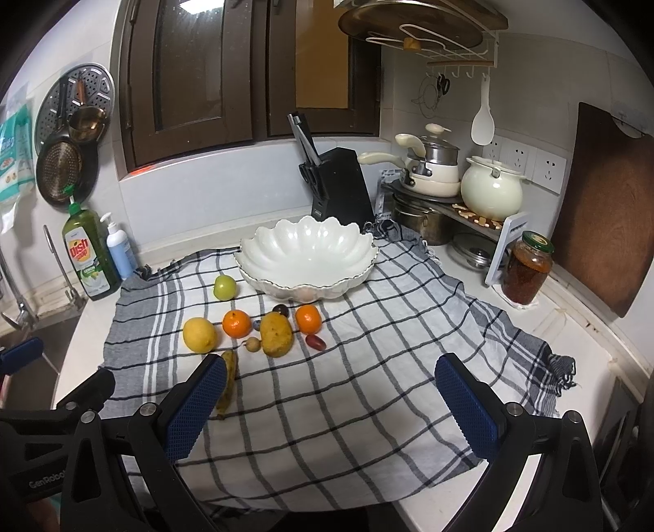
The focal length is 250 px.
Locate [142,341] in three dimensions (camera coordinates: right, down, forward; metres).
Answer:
(-0.345, 0.111, 0.360)

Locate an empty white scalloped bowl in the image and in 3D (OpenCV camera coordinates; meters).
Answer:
(307, 258), at (-0.054, -0.052, 0.576)

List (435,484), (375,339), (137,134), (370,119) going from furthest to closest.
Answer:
(370,119), (137,134), (375,339), (435,484)

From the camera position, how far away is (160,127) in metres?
0.448

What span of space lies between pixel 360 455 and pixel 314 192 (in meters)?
0.571

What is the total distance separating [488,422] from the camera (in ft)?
0.191

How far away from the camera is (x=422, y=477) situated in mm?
206

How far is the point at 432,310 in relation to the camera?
0.439 metres

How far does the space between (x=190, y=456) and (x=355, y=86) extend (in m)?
0.933

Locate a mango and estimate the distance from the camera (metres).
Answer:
(277, 334), 0.356 metres

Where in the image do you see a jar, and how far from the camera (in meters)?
(527, 268), 0.398 meters

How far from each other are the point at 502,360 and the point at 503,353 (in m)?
0.012

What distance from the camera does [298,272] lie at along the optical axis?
0.540 metres

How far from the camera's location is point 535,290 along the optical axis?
0.414 meters

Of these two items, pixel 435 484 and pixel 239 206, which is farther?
pixel 239 206

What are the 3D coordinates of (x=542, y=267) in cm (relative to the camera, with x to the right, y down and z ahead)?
(42.9, -2.7, 37.6)

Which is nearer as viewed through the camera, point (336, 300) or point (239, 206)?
point (336, 300)

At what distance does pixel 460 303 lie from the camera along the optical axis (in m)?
0.426

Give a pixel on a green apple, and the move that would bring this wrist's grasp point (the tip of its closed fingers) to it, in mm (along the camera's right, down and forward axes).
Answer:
(224, 287), offset (-198, -24, 309)

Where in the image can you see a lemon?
[199,334]

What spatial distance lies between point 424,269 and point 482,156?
0.398 meters

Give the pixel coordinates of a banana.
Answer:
(229, 383)

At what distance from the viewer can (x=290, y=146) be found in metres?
0.585
